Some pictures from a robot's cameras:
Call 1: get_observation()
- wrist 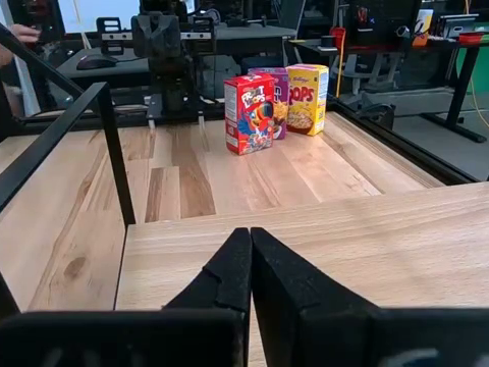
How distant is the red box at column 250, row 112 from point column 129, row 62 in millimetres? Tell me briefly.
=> It comes to 680 millimeters.
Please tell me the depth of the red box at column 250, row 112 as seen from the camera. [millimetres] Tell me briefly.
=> It's 556 millimeters away.
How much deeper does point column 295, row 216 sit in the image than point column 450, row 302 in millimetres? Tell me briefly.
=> 93 millimeters more distance.
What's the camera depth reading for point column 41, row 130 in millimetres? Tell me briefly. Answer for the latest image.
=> I'd say 679 millimeters.
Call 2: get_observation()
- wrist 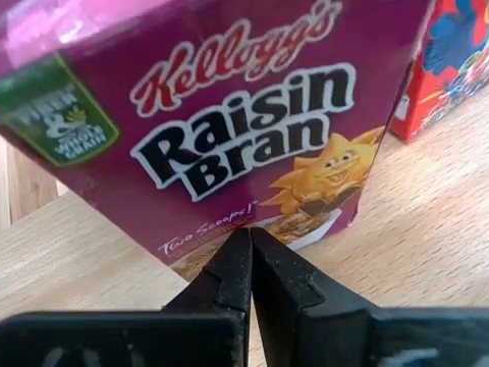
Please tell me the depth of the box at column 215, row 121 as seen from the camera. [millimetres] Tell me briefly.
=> Roughly 67 millimeters.
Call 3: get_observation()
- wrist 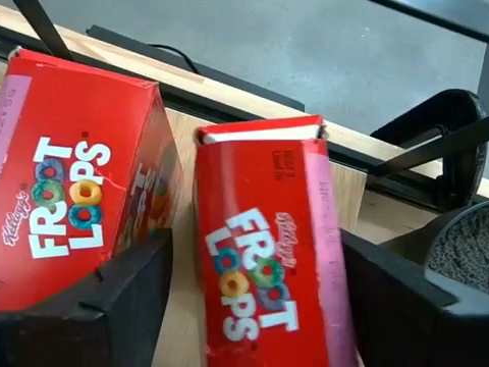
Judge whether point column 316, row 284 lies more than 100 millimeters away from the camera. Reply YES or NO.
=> NO
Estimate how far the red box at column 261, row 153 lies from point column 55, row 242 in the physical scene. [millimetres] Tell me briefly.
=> I'd say 54 millimeters.
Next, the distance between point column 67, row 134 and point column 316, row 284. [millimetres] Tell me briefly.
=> Around 70 millimeters.
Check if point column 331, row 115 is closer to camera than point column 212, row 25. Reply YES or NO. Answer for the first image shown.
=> NO
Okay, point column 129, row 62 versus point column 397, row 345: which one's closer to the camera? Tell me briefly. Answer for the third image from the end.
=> Point column 397, row 345 is the nearer one.
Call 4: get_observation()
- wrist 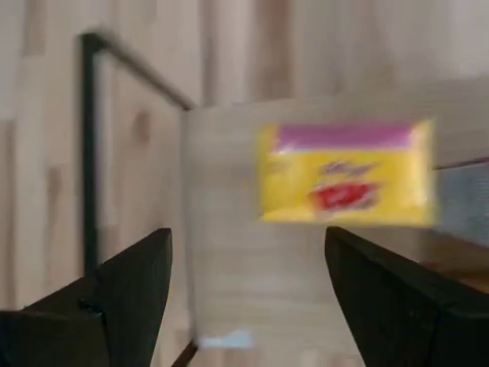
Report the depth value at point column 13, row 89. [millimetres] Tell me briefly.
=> Close to 358 millimeters.
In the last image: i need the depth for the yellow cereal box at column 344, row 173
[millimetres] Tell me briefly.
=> About 136 millimeters from the camera.
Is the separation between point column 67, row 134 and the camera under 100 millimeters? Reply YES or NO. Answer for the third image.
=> YES
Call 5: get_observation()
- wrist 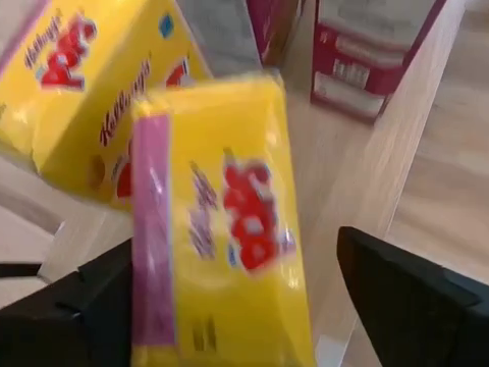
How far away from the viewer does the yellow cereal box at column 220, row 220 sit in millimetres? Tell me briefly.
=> Looks like 73 millimeters.
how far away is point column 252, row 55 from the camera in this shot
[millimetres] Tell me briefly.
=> 182 millimeters from the camera.
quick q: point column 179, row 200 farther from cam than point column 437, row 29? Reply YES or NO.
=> NO
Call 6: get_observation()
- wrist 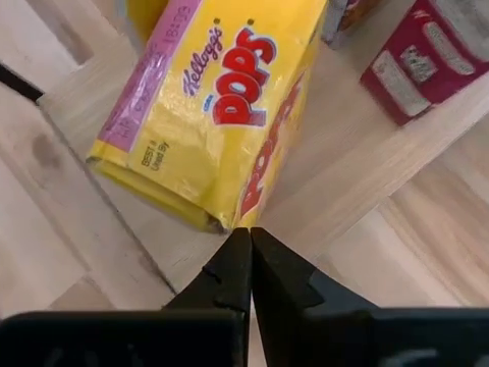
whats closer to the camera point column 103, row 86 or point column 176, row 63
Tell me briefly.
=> Point column 176, row 63 is closer to the camera.
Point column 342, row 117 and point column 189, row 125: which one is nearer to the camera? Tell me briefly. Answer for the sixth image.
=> Point column 189, row 125.
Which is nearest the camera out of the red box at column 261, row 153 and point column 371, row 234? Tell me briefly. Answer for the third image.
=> The red box at column 261, row 153 is nearer the lens.
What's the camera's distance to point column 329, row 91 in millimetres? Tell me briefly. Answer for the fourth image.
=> Roughly 303 millimeters from the viewpoint.
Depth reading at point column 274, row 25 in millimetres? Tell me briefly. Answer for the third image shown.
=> Approximately 1129 millimeters.
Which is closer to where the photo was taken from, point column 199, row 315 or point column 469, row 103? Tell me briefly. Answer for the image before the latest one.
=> Should be point column 199, row 315.
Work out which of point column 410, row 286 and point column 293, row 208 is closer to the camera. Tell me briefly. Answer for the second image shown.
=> I'd say point column 293, row 208.
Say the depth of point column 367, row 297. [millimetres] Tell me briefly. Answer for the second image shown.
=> Around 135 millimeters.
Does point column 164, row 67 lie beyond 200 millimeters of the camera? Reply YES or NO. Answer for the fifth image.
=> NO
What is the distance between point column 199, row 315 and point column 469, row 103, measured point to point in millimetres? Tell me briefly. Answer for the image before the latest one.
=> It comes to 251 millimeters.
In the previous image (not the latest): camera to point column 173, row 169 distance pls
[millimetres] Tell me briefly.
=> Roughly 77 millimeters from the viewpoint.
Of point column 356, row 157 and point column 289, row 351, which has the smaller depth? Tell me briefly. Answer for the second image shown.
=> The nearer one is point column 289, row 351.
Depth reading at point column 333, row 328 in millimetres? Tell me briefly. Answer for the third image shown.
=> Close to 78 millimeters.
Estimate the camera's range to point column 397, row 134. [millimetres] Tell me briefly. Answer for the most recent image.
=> Roughly 209 millimeters from the viewpoint.
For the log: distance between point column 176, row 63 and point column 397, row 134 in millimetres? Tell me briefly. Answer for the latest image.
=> ~156 millimeters
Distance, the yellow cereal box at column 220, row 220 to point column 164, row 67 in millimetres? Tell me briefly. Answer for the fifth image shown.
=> I'd say 77 millimeters.
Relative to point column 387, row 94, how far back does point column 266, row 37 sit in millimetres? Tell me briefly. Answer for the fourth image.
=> Roughly 60 millimeters.
